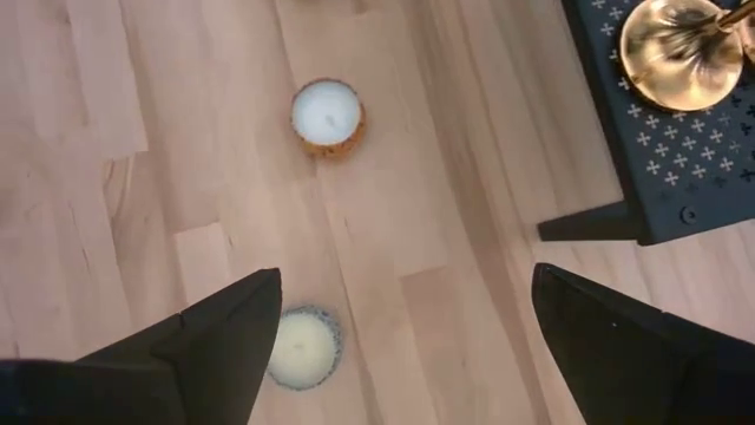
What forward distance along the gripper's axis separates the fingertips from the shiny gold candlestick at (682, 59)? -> 4.5 inches
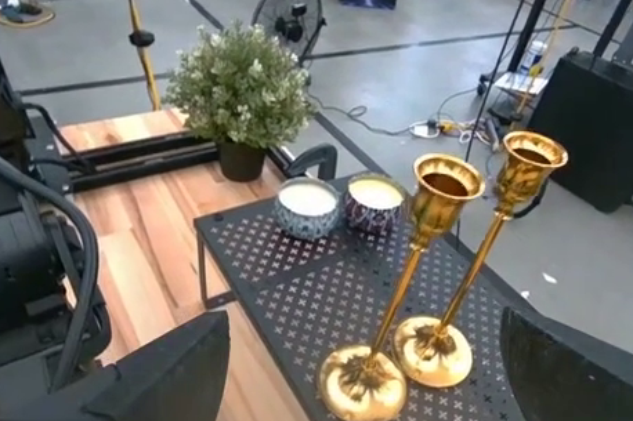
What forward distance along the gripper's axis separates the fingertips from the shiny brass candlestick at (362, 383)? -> 6.8 inches
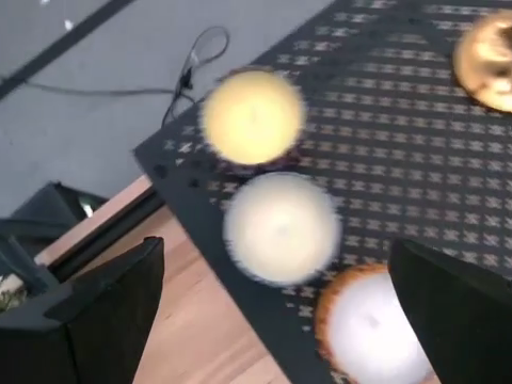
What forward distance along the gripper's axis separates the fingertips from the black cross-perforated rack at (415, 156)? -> 4.4 inches
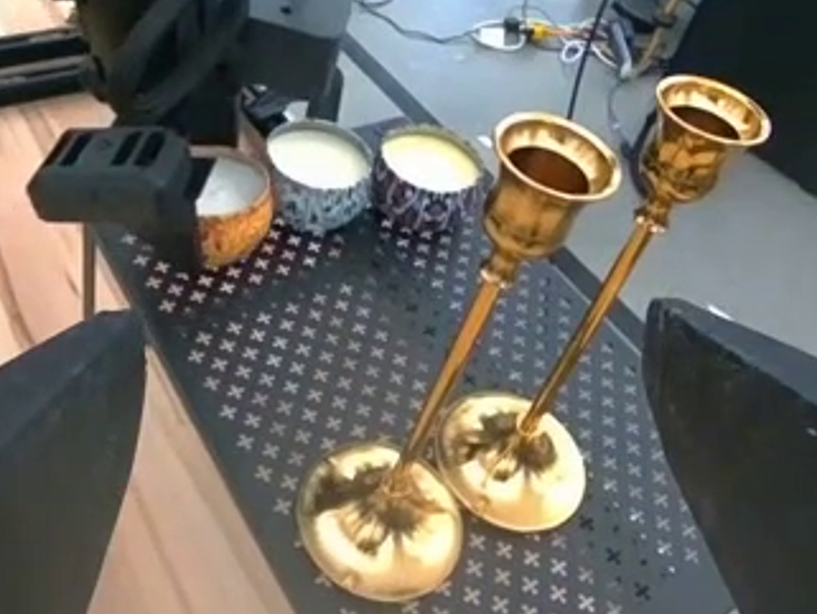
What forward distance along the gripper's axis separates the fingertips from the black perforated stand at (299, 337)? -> 9.9 inches
